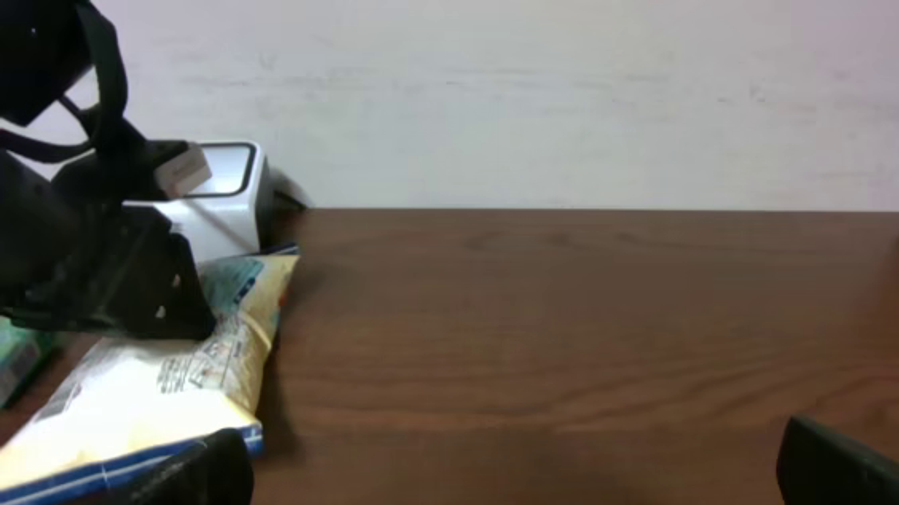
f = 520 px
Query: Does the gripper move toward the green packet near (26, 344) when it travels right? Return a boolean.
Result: False
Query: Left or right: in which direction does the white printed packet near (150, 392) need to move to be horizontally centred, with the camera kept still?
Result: Right
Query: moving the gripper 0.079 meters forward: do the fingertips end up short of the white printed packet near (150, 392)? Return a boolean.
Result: True
